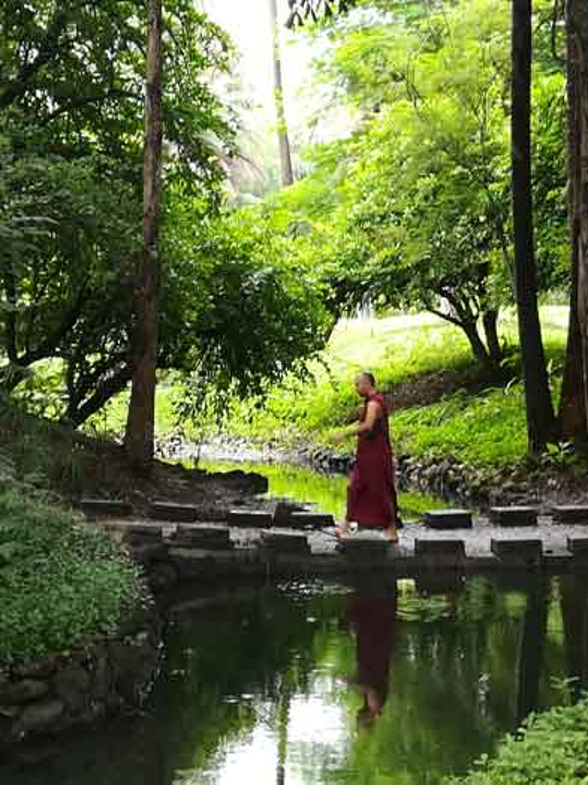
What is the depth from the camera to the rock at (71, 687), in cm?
805.1
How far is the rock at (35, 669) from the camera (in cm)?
784.4
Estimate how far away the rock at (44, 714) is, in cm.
781.2
